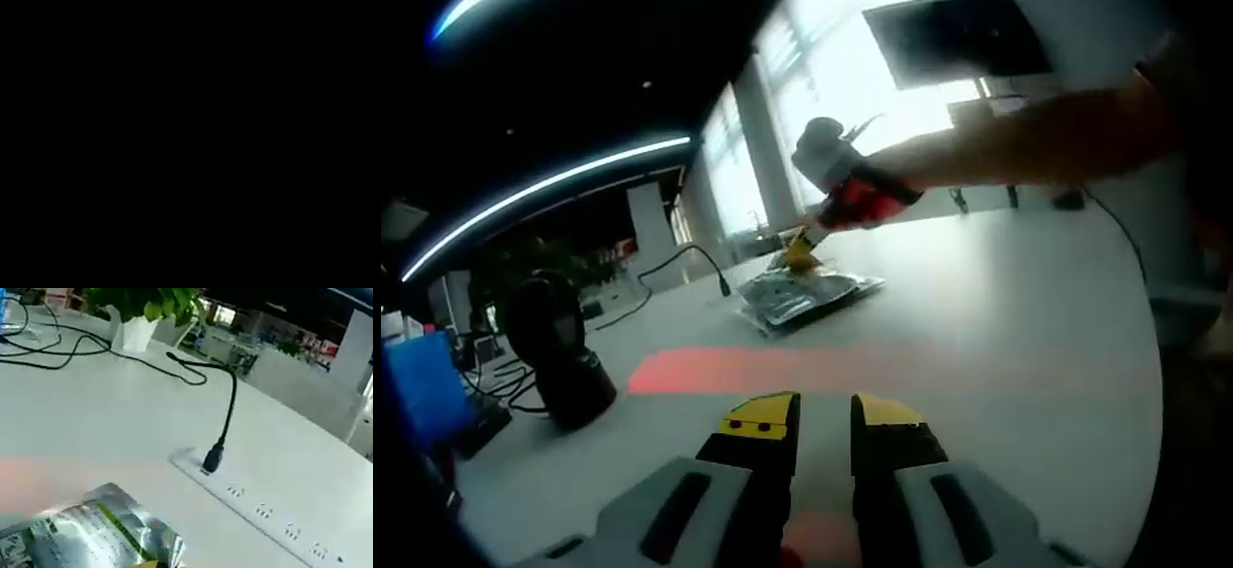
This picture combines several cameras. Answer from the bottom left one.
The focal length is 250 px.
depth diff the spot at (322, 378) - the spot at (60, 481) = 58.3 cm.
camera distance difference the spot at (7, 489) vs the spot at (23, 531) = 4.8 cm.
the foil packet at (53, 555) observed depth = 11.0 cm.
